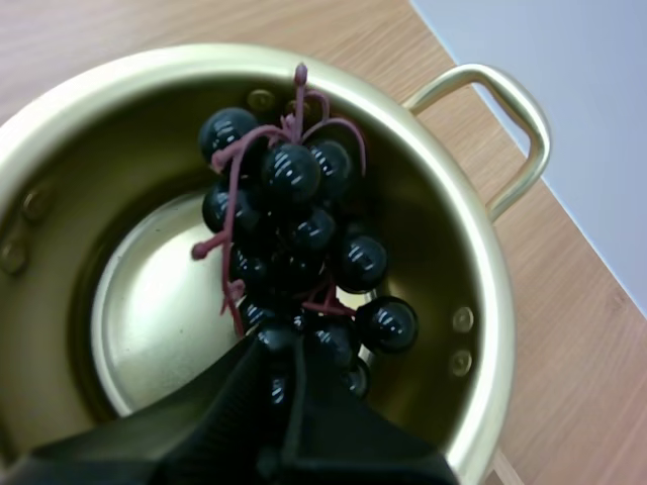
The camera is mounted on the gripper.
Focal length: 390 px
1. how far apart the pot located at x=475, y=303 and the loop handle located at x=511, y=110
7.0 centimetres
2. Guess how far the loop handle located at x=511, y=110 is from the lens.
13.8 centimetres
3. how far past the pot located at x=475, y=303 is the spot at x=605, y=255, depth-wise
11.7 centimetres
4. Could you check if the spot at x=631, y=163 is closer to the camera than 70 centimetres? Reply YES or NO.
YES
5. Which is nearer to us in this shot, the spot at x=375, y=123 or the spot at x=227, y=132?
The spot at x=227, y=132
